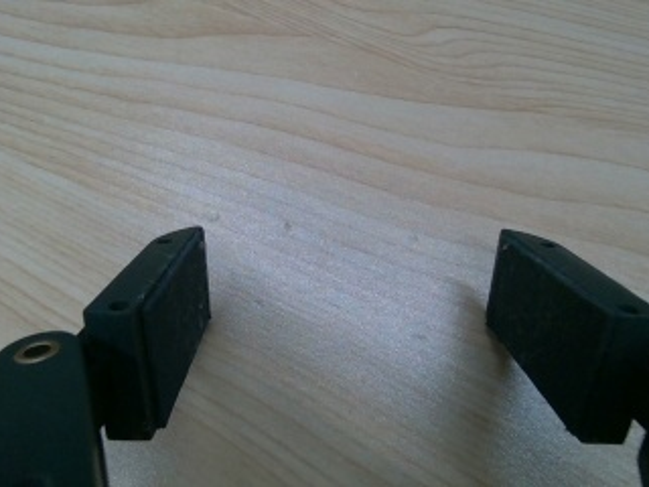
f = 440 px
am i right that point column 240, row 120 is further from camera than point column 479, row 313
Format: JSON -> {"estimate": true}
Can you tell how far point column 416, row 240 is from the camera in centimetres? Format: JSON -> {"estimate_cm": 11.4}
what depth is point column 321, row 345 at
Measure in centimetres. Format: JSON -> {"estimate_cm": 10.0}
